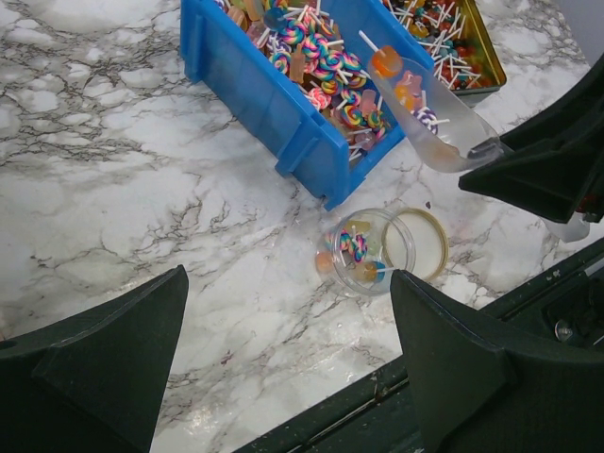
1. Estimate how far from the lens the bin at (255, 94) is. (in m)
The depth is 0.335 meters.
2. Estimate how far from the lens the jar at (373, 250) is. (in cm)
Maybe 40.6 centimeters.
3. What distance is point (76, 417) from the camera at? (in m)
It's roughly 0.077 meters from the lens.
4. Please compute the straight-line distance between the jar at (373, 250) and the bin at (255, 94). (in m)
About 0.201 meters apart.
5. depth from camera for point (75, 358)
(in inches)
About 3.0 inches from the camera.
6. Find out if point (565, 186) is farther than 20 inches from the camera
no
